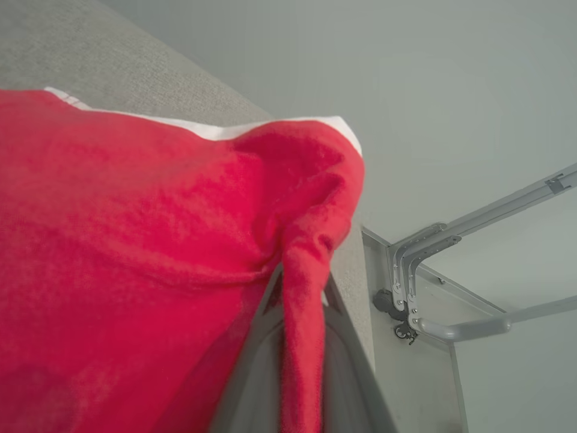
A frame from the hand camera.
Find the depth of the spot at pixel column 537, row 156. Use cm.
60 centimetres.
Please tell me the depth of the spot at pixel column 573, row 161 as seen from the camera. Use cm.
60 centimetres.
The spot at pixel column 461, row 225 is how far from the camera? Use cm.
74 centimetres.
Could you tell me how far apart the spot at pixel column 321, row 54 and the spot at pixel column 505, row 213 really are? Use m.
0.58 metres.
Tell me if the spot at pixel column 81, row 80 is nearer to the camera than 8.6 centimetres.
Nope.
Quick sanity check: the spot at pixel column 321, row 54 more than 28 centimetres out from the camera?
Yep.
